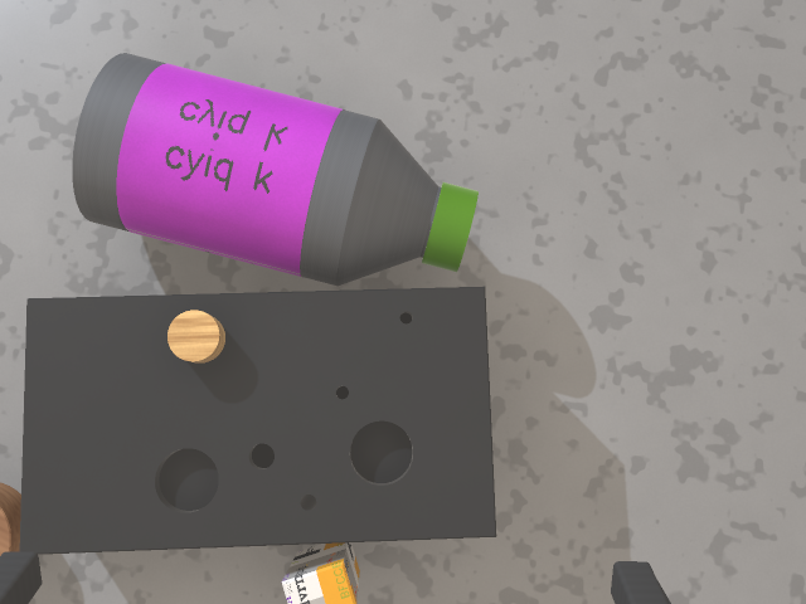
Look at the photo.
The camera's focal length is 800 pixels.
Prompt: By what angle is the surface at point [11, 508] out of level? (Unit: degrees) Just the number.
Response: 90

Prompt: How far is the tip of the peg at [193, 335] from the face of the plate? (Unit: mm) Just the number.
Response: 10

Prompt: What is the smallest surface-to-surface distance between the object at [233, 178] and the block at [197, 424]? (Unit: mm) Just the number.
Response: 5

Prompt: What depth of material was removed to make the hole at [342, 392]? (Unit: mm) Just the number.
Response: 4

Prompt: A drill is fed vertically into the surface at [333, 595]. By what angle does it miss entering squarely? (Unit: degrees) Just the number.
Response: 0

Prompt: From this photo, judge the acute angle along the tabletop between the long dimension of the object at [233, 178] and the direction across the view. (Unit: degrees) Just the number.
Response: 15

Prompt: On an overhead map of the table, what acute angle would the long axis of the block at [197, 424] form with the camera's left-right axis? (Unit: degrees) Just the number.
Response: 2

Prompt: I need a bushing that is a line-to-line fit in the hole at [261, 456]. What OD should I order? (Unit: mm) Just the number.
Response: 8

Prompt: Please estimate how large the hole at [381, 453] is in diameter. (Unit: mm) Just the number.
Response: 20

